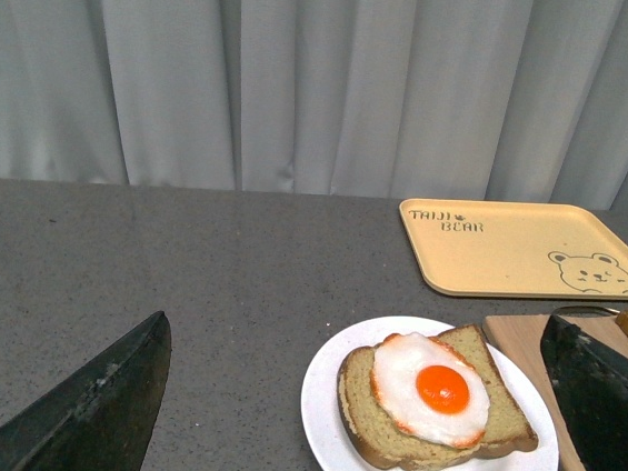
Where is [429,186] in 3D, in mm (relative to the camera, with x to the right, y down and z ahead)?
(188, -80, 723)

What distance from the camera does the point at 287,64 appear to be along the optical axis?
61.9 cm

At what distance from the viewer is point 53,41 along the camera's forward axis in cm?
60.3

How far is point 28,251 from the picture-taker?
0.560 m

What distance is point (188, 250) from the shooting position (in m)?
0.581

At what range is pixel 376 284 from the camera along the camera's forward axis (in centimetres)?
54.0

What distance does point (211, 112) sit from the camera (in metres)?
0.662

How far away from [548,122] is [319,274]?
422 millimetres

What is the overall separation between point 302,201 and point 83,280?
345 mm

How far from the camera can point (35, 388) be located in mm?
380

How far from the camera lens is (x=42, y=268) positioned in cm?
53.2

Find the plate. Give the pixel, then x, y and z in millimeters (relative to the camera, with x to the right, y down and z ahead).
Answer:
(330,417), at (13, 146, 352)

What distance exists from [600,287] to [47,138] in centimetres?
82.1

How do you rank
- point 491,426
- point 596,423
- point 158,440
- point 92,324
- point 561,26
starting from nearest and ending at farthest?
point 596,423 → point 491,426 → point 158,440 → point 92,324 → point 561,26

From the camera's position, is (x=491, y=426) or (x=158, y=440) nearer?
(x=491, y=426)

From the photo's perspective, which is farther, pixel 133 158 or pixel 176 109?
pixel 133 158

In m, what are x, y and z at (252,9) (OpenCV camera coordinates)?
(-0.078, -0.290, 0.572)

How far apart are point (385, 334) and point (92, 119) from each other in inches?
21.67
